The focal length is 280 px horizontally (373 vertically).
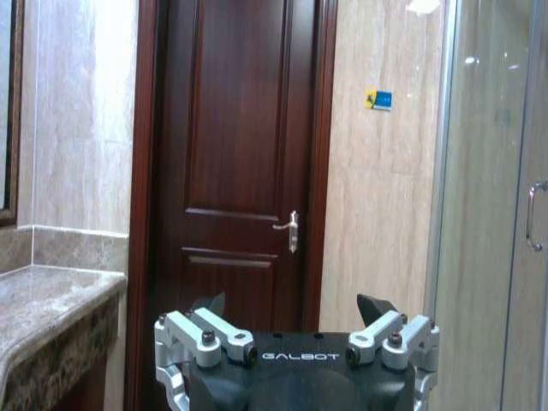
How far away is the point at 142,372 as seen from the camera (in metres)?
1.186

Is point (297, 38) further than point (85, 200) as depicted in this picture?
Yes

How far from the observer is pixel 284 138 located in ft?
4.311

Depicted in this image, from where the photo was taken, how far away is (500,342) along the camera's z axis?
92.8 centimetres

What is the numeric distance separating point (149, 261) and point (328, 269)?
0.777 m

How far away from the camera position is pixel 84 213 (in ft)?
3.753

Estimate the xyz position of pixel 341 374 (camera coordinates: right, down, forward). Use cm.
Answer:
(2.8, 5.6, 12.4)

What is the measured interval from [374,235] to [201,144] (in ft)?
2.775

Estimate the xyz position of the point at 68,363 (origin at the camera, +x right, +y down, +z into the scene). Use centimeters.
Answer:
(-63.5, 35.4, 83.9)

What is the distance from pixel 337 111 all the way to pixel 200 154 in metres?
0.635

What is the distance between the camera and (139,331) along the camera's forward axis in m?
1.155

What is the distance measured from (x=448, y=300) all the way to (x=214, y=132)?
117.2cm

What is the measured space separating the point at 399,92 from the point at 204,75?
892mm

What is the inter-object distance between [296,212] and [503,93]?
855 mm

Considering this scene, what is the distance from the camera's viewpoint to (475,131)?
3.697ft

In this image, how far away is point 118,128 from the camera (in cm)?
116.0

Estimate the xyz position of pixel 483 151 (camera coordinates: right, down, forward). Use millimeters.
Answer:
(797, -165, 1082)

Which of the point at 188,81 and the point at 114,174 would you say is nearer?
the point at 114,174

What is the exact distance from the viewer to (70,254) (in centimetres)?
112.2

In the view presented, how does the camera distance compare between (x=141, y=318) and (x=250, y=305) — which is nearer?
(x=141, y=318)

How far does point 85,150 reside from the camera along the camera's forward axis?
3.759ft
